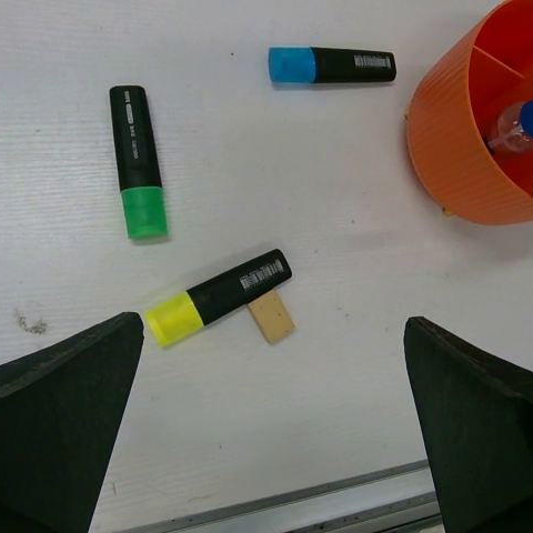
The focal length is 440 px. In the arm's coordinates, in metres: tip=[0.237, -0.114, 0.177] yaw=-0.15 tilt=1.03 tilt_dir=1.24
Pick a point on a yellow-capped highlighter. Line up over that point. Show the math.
Yellow-capped highlighter: at (219, 295)
Where the gripper would land: (212, 324)
Error right in the picture ≈ 0.003 m
Error up in the picture ≈ 0.019 m
Picture right, in the arm's axes = (cos(yaw), sin(yaw)) = (cos(-0.15), sin(-0.15)) = (0.989, -0.149)
Picture up, in the arm's axes = (-sin(yaw), cos(yaw)) = (0.149, 0.989)
Move = error right * picture right + error up * picture up = 0.003 * (0.989, -0.149) + 0.019 * (0.149, 0.989) = (0.006, 0.018) m
Target = tip + move = (0.237, -0.114) + (0.006, 0.018) = (0.243, -0.096) m
Length of the move = sqrt(0.006^2 + 0.018^2) = 0.019 m
Lined up already (within 0.02 m)? 0.019 < 0.02, so yes
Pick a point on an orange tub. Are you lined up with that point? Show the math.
Orange tub: at (452, 146)
Where the gripper would land: (212, 324)
Error right in the picture ≈ 0.146 m
Error up in the picture ≈ 0.118 m
Picture right, in the arm's axes = (cos(yaw), sin(yaw)) = (cos(-0.15), sin(-0.15)) = (0.989, -0.149)
Picture up, in the arm's axes = (-sin(yaw), cos(yaw)) = (0.149, 0.989)
Move = error right * picture right + error up * picture up = 0.146 * (0.989, -0.149) + 0.118 * (0.149, 0.989) = (0.162, 0.095) m
Target = tip + move = (0.237, -0.114) + (0.162, 0.095) = (0.399, -0.019) m
Length of the move = sqrt(0.162^2 + 0.095^2) = 0.188 m
Lined up (within 0.02 m)? 0.188 >= 0.02, so no
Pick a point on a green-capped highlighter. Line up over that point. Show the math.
Green-capped highlighter: at (138, 163)
Where the gripper would land: (212, 324)
Error right in the picture ≈ -0.053 m
Error up in the picture ≈ 0.105 m
Picture right, in the arm's axes = (cos(yaw), sin(yaw)) = (cos(-0.15), sin(-0.15)) = (0.989, -0.149)
Picture up, in the arm's axes = (-sin(yaw), cos(yaw)) = (0.149, 0.989)
Move = error right * picture right + error up * picture up = -0.053 * (0.989, -0.149) + 0.105 * (0.149, 0.989) = (-0.037, 0.112) m
Target = tip + move = (0.237, -0.114) + (-0.037, 0.112) = (0.200, -0.002) m
Length of the move = sqrt((-0.037)^2 + 0.112^2) = 0.118 m
Lined up already (within 0.02 m)? 0.118 >= 0.02, so no
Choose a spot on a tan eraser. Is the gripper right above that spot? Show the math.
Tan eraser: at (271, 317)
Where the gripper would land: (212, 324)
Error right in the picture ≈ 0.041 m
Error up in the picture ≈ 0.005 m
Picture right, in the arm's axes = (cos(yaw), sin(yaw)) = (cos(-0.15), sin(-0.15)) = (0.989, -0.149)
Picture up, in the arm's axes = (-sin(yaw), cos(yaw)) = (0.149, 0.989)
Move = error right * picture right + error up * picture up = 0.041 * (0.989, -0.149) + 0.005 * (0.149, 0.989) = (0.041, -0.001) m
Target = tip + move = (0.237, -0.114) + (0.041, -0.001) = (0.278, -0.115) m
Length of the move = sqrt(0.041^2 + (-0.001)^2) = 0.041 m
Lined up (within 0.02 m)? 0.041 >= 0.02, so no
